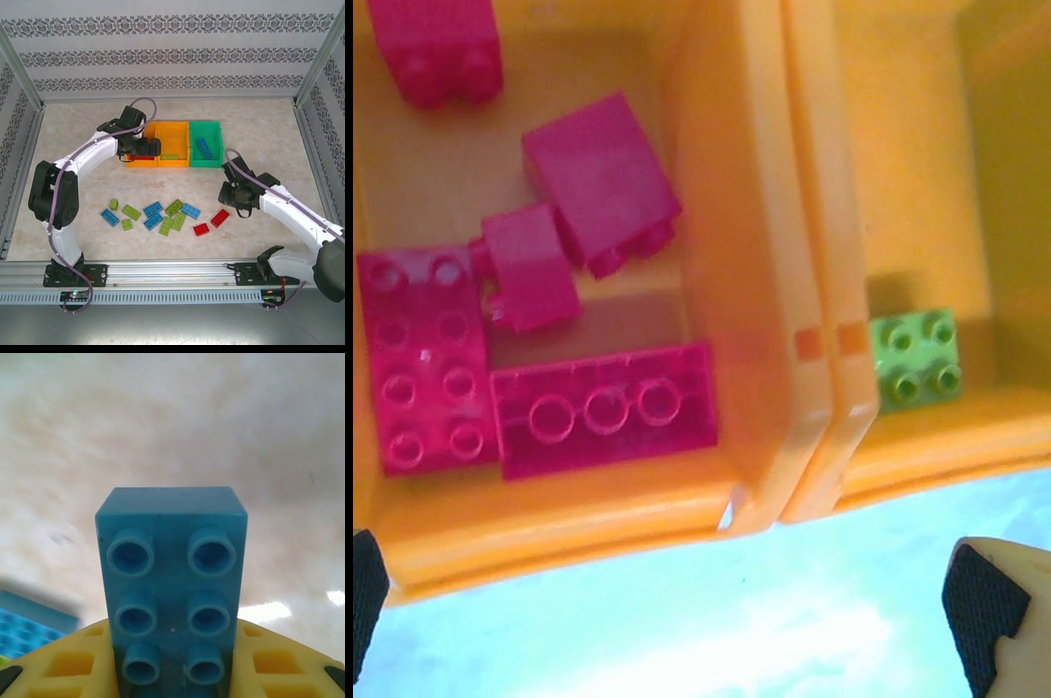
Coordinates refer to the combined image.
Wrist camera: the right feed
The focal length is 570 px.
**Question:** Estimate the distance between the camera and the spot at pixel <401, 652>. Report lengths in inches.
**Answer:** about 6.8 inches

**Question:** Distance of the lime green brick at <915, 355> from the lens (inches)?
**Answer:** about 7.7 inches

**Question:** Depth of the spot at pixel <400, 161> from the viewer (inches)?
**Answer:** about 6.7 inches

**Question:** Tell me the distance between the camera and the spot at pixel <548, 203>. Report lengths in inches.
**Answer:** about 6.4 inches

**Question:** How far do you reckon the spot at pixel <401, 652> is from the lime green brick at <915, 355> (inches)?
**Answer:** about 7.6 inches

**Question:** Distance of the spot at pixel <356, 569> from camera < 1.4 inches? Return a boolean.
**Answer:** false

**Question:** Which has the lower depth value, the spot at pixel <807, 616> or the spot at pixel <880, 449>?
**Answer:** the spot at pixel <880, 449>

